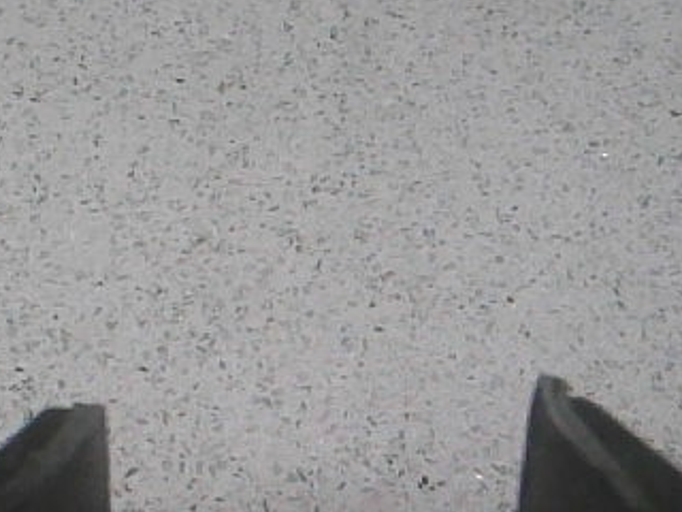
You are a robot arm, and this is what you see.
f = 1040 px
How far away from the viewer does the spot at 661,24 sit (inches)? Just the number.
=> 14.5
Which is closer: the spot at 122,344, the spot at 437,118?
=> spot at 122,344
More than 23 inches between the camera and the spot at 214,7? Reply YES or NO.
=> NO
